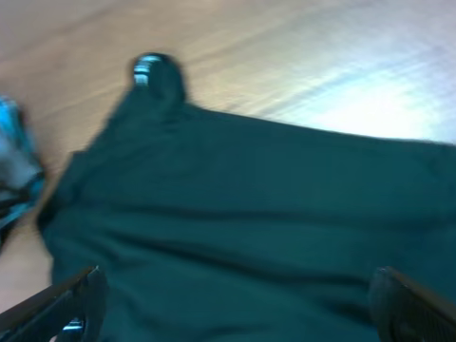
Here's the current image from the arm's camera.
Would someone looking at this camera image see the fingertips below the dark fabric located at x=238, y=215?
Yes.

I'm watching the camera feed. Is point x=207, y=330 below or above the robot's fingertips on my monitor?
In the image, point x=207, y=330 is below the robot's fingertips.

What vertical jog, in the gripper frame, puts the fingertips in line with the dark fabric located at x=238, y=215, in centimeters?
Move the gripper 16.4 centimeters down.

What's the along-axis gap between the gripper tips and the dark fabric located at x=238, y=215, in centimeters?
29.2 centimeters or so.

